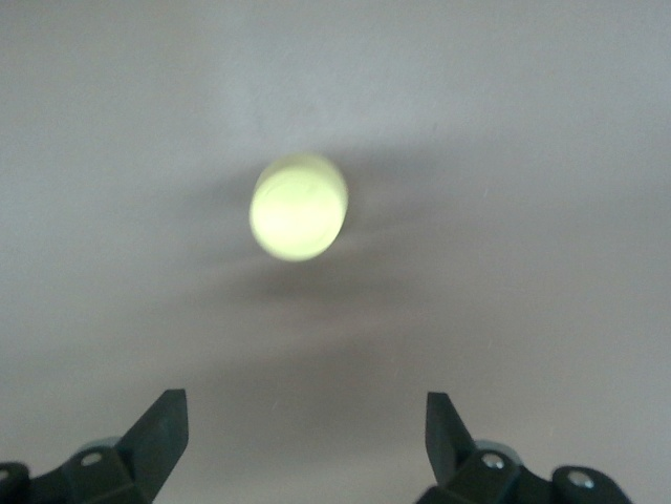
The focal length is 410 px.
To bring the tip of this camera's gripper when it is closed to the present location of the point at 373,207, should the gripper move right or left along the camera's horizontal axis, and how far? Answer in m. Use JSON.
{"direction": "right", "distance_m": 0.040}

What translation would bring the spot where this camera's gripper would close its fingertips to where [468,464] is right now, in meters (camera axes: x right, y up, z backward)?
(0.045, 0.005, 0.059)

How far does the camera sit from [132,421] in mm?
372

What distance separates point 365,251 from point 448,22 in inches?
7.43

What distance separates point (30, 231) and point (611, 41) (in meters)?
0.489

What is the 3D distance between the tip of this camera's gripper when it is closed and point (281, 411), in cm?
23.4

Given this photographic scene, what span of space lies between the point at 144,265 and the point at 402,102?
0.819ft

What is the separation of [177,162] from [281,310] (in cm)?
14.8

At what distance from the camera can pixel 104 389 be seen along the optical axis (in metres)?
0.363

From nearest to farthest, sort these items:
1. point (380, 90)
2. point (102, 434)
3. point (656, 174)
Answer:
point (380, 90), point (656, 174), point (102, 434)

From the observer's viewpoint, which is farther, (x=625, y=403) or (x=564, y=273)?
(x=625, y=403)

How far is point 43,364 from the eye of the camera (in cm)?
35.4

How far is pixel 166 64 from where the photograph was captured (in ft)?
0.997

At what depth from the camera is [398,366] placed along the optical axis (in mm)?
373

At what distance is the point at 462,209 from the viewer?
0.341 metres

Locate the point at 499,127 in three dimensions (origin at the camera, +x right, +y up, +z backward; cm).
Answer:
(13.1, 10.2, -32.7)

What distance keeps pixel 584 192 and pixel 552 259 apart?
63mm

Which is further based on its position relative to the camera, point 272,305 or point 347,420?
point 347,420

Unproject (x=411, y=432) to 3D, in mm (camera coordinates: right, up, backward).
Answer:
(71, -172, -390)

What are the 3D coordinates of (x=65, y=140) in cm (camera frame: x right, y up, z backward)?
(-21.2, 8.8, -31.2)

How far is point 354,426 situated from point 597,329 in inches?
9.61

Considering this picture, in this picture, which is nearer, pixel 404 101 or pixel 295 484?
pixel 404 101

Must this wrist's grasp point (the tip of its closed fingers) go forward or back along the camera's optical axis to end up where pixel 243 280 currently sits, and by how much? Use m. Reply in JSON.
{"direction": "forward", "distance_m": 0.182}

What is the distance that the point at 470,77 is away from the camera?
1.040ft

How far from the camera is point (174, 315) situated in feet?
1.148

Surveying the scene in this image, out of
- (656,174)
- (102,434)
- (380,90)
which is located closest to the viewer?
(380,90)

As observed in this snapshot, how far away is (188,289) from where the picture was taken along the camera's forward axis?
34.5cm
